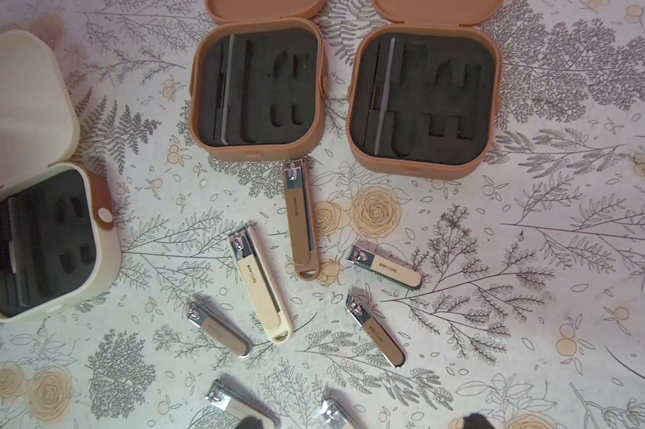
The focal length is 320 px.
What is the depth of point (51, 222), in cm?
26.1
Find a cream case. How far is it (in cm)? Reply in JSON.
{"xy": [2, 96], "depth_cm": 29.0}
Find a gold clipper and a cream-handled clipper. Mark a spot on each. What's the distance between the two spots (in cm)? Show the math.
Gold clipper: at (368, 260), depth ≈ 23.0 cm
Cream-handled clipper: at (270, 311), depth ≈ 23.2 cm
Gap across the image ≈ 7.9 cm
Depth gap = 23.2 - 23.0 = 0.2 cm
Distance = sqrt(gap across the image^2 + depth gap^2) = sqrt(7.9^2 + 0.2^2) = 7.9 cm
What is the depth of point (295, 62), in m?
0.261
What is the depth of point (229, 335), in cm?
23.6
